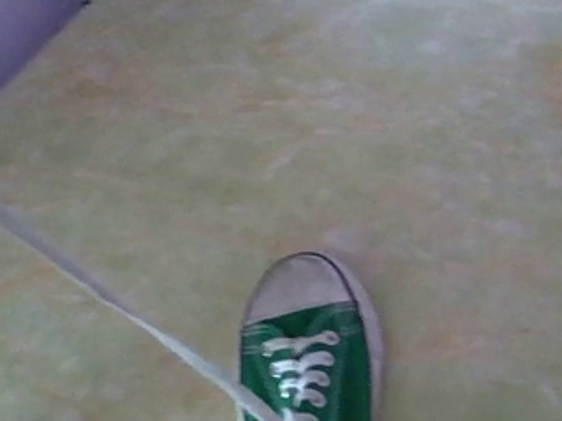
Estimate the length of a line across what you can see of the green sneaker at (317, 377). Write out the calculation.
Real size ≈ 8.6 cm
Opposite edges: (240, 373), (379, 382)
Size in the image = sqrt((379 - 240)^2 + (382 - 373)^2) = 139 px
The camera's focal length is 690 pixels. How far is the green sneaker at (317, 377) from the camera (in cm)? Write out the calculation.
Distance = focal length * real size / size in the image = 690 * 8.6 / 139 = 42.7 cm
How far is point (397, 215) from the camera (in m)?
0.507
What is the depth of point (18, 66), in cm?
88.6
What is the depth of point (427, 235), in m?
0.488
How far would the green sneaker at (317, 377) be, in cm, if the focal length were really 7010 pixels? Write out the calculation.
Distance = focal length * real size / size in the image = 7010 * 8.6 / 139 = 433.7 cm
